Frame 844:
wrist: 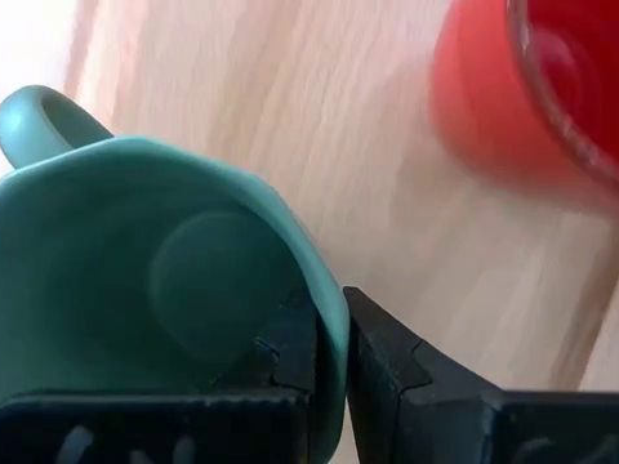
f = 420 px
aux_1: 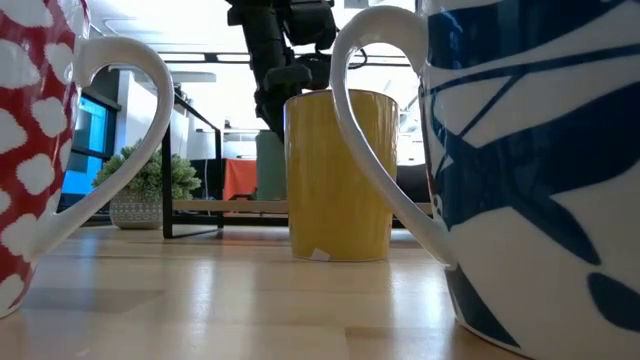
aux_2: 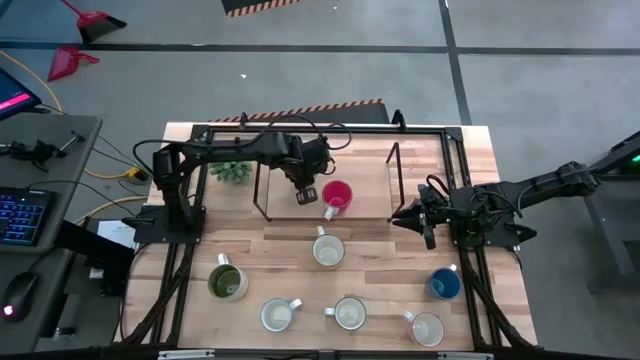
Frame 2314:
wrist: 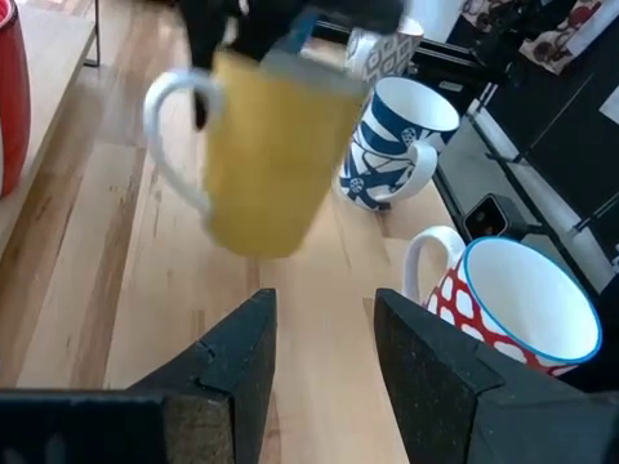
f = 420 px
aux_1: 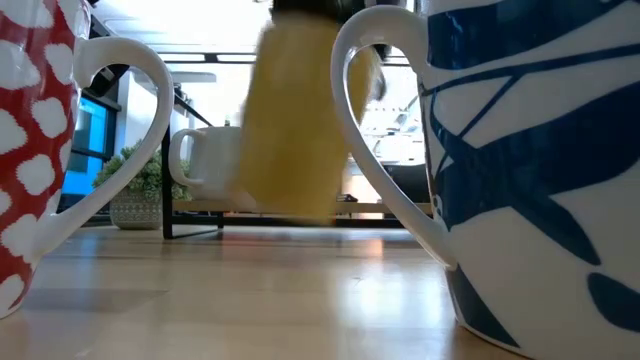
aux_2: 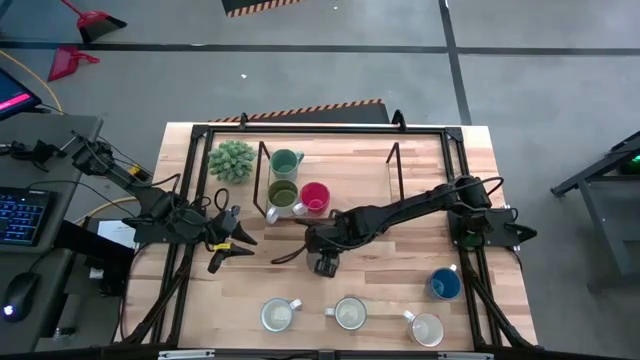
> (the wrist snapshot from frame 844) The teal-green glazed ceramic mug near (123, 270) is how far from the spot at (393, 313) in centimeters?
A straight line from the spot at (393, 313) to the teal-green glazed ceramic mug near (123, 270) would be 11.2 cm long.
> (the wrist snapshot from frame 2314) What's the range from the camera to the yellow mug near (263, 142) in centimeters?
The camera is separated from the yellow mug near (263, 142) by 22.5 cm.
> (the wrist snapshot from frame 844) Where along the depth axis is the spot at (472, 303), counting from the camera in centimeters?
The spot at (472, 303) is at a depth of 18.2 cm.
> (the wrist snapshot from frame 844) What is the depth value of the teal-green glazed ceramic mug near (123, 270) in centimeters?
The teal-green glazed ceramic mug near (123, 270) sits 13.2 cm from the camera.
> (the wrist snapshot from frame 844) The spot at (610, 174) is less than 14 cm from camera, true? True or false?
true
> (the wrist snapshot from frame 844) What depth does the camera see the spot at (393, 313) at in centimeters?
The range from the camera to the spot at (393, 313) is 18.3 cm.
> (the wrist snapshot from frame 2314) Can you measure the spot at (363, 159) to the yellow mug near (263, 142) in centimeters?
The Euclidean distance from the spot at (363, 159) to the yellow mug near (263, 142) measures 17.3 cm.
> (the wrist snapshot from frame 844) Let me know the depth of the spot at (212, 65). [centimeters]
The spot at (212, 65) is at a depth of 17.9 cm.
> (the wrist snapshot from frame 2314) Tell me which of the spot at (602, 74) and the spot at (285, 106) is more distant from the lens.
Between the spot at (602, 74) and the spot at (285, 106), the greater distance from the camera belongs to the spot at (602, 74).
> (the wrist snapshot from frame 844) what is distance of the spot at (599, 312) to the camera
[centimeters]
The camera depth at the spot at (599, 312) is 22.5 cm.
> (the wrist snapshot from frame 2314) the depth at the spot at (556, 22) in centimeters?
The range from the camera to the spot at (556, 22) is 69.8 cm.
